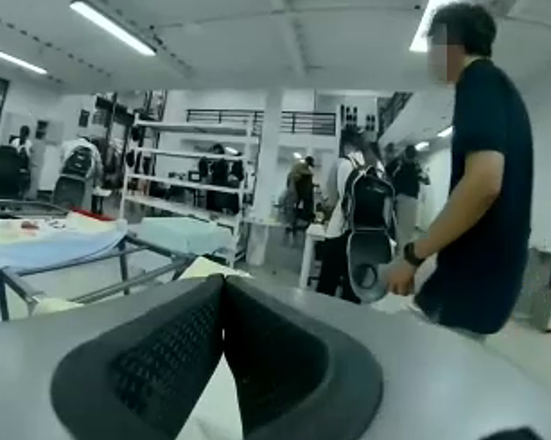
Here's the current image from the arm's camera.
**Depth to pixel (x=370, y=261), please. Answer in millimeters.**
It's about 1813mm away.

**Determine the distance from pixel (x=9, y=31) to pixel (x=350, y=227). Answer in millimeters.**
roughly 5020mm

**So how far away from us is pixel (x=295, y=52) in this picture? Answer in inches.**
Around 110.2in.

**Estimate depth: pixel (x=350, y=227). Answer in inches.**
The depth is 72.2in.

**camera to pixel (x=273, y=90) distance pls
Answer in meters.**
Maybe 3.715m.

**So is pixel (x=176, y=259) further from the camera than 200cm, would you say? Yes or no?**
No

